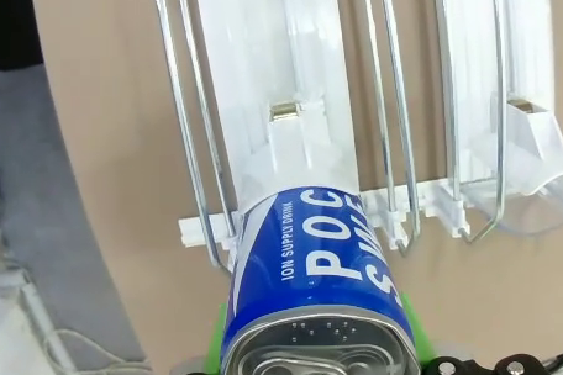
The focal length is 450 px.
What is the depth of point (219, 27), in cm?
19.9
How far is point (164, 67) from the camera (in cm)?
20.9
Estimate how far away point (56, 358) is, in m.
1.399
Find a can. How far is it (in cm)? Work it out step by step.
Location: (320, 363)
Opposite edges: (227, 313), (405, 313)
Size in the image = 405 − 227 = 178 px
Physical size ≈ 4.5 cm
Distance from the camera = focal length × physical size / size in the image = 450 × 4.5 / 178 = 11.4 cm
